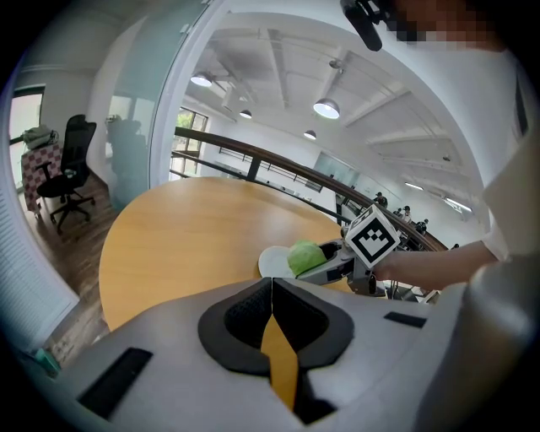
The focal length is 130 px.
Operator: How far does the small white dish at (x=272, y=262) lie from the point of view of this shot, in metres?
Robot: 0.30 metres.
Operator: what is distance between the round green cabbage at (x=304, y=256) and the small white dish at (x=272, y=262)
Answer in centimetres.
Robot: Straight line: 10 centimetres.
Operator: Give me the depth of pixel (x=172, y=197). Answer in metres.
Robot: Roughly 0.40 metres.
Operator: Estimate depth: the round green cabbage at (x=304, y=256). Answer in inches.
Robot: Close to 9 inches.
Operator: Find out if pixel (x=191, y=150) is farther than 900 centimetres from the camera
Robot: No
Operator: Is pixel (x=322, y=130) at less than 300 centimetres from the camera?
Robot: No
